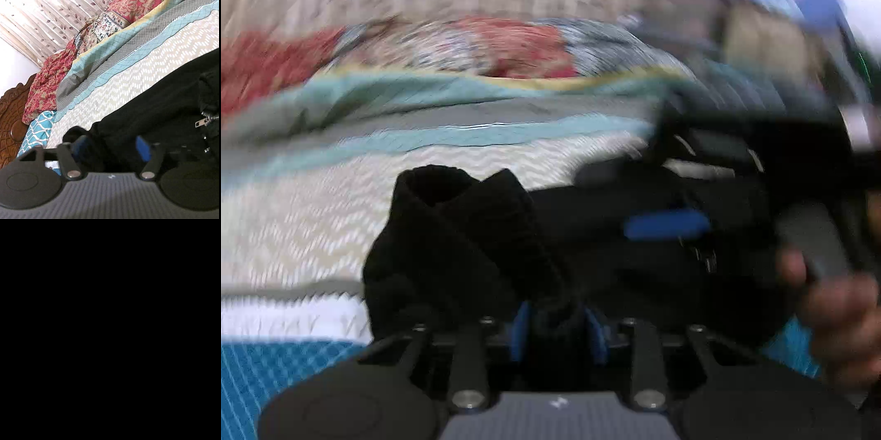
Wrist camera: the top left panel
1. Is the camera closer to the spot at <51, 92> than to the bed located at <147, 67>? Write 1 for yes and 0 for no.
0
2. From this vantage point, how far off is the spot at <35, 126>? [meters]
0.846 m
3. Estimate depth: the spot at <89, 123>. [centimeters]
40.3 cm
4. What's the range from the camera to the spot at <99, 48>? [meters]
0.597 m
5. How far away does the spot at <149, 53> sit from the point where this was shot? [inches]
14.7 in
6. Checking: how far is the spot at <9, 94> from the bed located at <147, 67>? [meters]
1.259 m
